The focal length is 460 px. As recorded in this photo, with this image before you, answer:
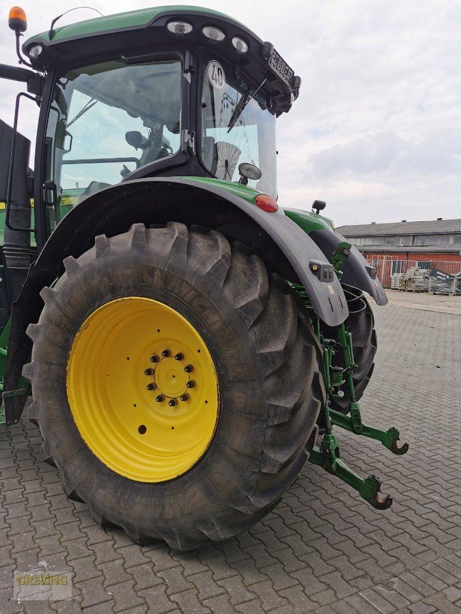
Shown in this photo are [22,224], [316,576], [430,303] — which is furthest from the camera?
[430,303]

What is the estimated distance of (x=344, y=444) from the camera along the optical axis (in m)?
3.61

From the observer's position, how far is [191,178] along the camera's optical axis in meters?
2.21

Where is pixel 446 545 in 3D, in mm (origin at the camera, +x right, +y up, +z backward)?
(1064, -1177, -2291)

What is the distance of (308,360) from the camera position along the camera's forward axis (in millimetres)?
2002

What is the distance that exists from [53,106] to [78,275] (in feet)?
4.55

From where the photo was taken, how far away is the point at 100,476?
223cm

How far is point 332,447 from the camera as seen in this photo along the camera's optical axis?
2244 millimetres

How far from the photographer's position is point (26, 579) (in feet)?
6.25

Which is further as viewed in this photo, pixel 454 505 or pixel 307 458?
pixel 454 505

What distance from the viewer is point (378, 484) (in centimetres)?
209

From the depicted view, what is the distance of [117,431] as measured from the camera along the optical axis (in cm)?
243

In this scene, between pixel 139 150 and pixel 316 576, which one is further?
pixel 139 150

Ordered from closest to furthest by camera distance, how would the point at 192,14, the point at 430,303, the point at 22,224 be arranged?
the point at 192,14 → the point at 22,224 → the point at 430,303

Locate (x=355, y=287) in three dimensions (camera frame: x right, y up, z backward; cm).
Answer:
(86, 13, -319)

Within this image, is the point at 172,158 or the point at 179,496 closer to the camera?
the point at 179,496

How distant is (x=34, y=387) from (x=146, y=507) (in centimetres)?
84

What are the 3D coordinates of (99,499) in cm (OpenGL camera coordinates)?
(-62, -91, -220)

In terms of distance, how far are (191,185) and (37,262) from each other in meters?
1.12

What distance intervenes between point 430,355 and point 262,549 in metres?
6.10

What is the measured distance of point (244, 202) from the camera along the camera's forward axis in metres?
2.05

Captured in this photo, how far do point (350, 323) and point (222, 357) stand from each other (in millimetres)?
1822

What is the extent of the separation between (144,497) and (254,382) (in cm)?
76
